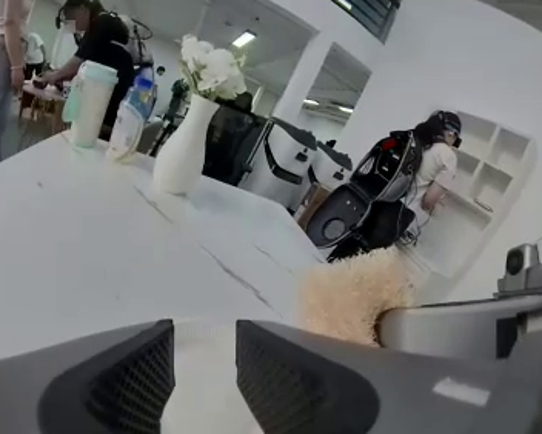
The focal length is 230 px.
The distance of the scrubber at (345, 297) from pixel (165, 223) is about 1.0 ft.
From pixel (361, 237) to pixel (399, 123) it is 6.5 ft.
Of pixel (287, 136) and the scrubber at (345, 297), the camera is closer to the scrubber at (345, 297).
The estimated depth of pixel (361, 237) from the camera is 4.5 ft.
